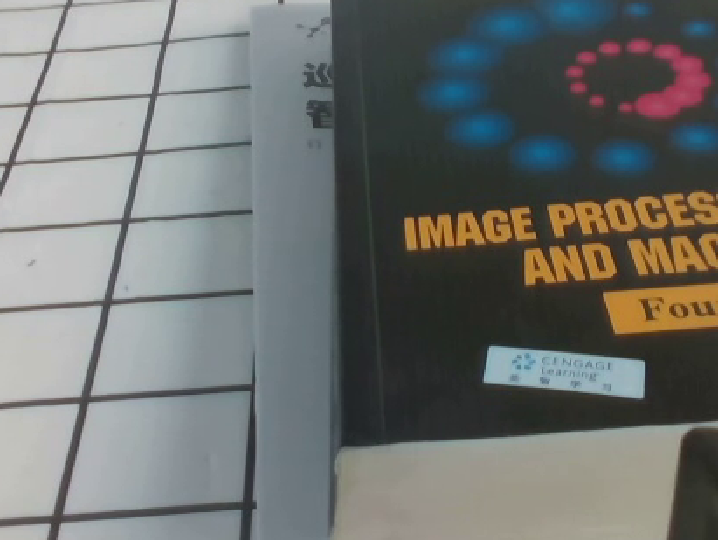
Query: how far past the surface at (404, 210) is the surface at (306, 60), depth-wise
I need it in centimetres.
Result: 16.7
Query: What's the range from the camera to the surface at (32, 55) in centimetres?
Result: 49.0
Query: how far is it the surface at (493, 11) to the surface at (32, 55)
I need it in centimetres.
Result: 25.0
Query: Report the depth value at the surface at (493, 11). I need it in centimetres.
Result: 33.1
